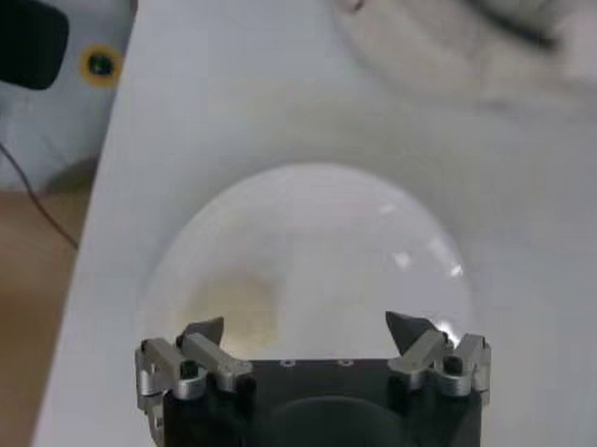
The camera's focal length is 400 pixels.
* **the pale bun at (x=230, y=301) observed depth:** 14.5 inches
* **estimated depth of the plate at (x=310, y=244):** 15.1 inches
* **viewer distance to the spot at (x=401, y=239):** 15.5 inches
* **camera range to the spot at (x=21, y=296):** 41.3 inches
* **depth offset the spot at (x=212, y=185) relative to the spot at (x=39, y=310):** -27.0 inches
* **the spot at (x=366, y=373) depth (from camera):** 6.2 inches
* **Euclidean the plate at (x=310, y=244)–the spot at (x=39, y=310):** 39.3 inches
